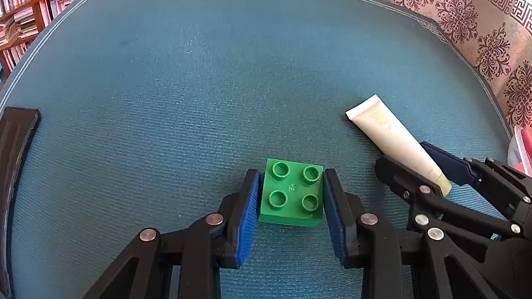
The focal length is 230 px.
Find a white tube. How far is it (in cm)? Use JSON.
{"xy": [393, 137], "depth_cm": 15.4}
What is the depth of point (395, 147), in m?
0.151
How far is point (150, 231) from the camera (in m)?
0.065
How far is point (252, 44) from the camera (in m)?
0.208
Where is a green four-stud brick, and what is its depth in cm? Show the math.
Location: (291, 196)
Edges: (289, 225), (297, 162)
Span in pixels = sqrt((297 - 289)^2 + (225 - 162)^2) = 64 px
Real span: about 3.3 cm
Depth = focal length * real span / span in pixels = 230 * 3.3 / 64 = 11.9 cm
